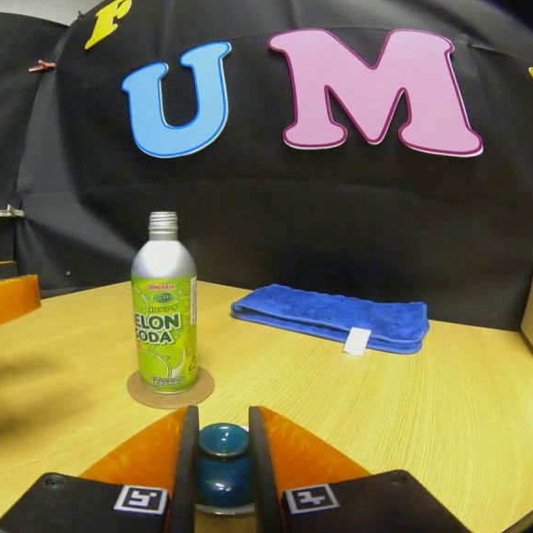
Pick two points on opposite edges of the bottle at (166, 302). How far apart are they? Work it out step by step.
True span: about 5.6 cm
Edges: (133, 303), (195, 302)
Span in pixels = sqrt((195 - 133)^2 + (303 - 302)^2) = 62 px
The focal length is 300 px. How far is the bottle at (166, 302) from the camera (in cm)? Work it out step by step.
Depth = focal length * true span / span in pixels = 300 * 5.6 / 62 = 27.1 cm
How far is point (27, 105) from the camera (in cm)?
83.2
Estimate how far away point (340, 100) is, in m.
0.412
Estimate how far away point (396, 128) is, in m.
0.378
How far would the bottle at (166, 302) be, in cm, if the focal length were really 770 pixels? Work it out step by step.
Depth = focal length * true span / span in pixels = 770 * 5.6 / 62 = 69.5 cm
